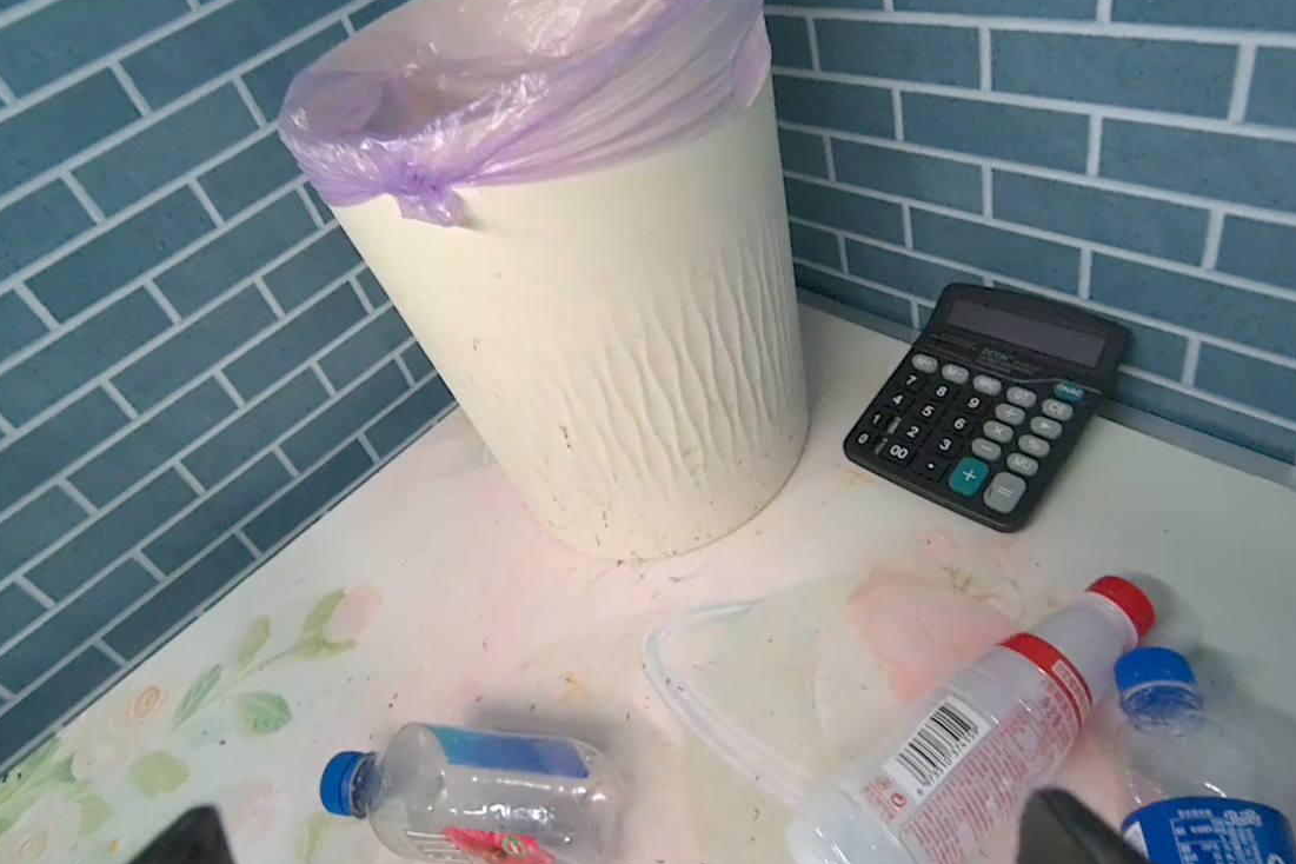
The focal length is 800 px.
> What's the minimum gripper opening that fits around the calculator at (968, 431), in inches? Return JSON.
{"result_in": 4.6}
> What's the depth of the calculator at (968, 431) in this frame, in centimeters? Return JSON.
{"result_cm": 49.5}
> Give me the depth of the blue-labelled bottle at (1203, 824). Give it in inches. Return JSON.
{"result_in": 11.5}
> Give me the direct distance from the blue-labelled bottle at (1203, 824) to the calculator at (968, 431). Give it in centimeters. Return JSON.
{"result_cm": 23.7}
